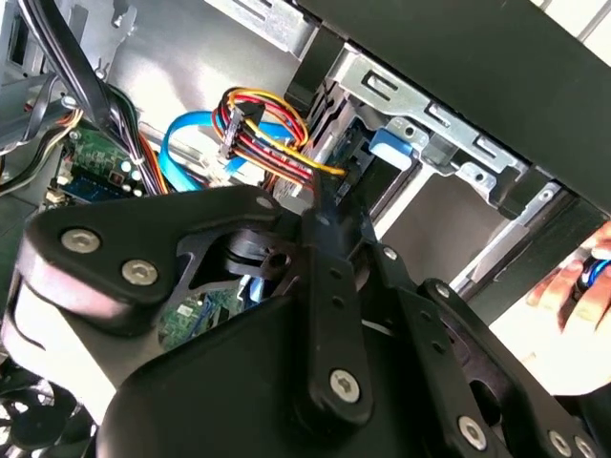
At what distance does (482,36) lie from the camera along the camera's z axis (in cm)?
11.2

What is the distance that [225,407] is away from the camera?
6.2cm

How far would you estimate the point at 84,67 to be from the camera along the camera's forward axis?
0.165 metres

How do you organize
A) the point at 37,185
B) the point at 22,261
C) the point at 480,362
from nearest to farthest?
the point at 22,261
the point at 480,362
the point at 37,185

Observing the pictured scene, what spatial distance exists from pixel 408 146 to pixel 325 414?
110mm

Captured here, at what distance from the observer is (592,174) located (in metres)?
0.134

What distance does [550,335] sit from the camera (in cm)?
37.2

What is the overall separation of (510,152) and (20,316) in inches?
5.95

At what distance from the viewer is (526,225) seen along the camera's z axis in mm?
150

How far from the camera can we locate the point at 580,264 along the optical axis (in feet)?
1.144

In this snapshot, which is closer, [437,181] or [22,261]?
[22,261]

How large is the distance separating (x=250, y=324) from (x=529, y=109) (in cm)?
11.2

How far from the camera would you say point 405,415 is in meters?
0.075

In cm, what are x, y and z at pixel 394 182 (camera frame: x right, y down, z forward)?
(3.8, -1.8, 15.9)

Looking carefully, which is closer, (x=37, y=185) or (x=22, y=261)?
(x=22, y=261)

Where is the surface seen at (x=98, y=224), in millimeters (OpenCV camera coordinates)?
(-42, 0, 78)

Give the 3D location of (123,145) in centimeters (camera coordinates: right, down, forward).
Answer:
(-11.2, -5.0, 23.4)

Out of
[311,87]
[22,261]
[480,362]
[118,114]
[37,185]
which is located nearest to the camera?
[22,261]

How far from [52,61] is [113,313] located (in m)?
0.150

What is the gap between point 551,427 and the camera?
84 mm

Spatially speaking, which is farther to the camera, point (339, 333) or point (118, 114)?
point (118, 114)

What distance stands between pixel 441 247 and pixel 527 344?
0.291 metres

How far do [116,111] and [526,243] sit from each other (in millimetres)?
218
